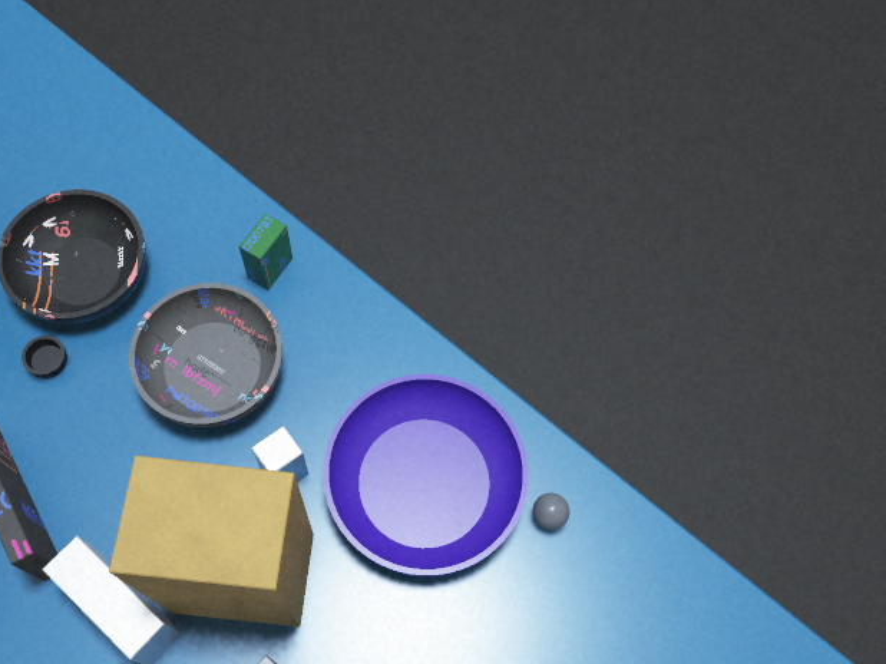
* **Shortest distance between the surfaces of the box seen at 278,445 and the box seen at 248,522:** 1.0 in
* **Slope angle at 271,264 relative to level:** 90°
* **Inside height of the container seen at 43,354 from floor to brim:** 0.4 in
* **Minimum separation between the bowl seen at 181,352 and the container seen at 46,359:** 2.2 in
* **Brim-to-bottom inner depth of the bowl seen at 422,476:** 1.3 in
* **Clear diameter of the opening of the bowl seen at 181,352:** 3.9 in
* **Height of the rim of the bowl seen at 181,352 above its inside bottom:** 1.2 in
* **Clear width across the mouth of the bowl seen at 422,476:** 5.1 in
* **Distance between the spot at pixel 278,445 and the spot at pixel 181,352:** 4.9 in
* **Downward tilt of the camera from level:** 67°
